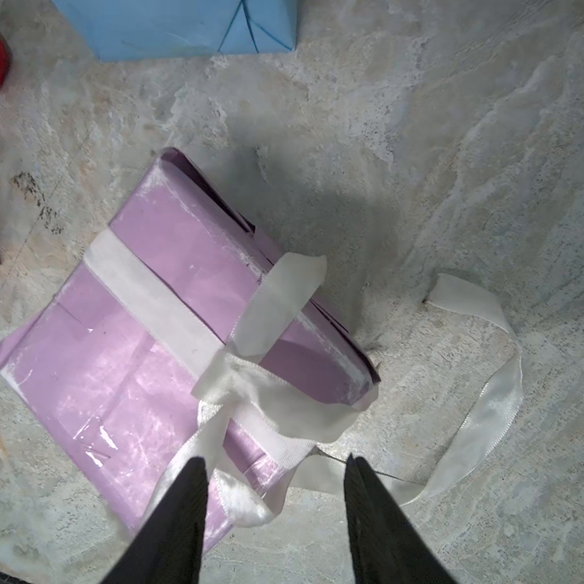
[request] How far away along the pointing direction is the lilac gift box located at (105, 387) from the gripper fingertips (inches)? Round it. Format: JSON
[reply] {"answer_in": 2}
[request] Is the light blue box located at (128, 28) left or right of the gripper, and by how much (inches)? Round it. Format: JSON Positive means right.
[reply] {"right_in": -4}
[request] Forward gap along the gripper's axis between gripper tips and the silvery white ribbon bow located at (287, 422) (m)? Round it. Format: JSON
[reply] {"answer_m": 0.03}
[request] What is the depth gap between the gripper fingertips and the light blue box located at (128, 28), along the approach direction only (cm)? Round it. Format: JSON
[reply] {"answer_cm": 19}
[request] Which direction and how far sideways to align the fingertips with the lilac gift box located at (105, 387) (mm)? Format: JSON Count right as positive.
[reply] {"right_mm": -79}
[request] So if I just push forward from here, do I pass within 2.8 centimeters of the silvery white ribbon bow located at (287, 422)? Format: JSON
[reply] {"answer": true}
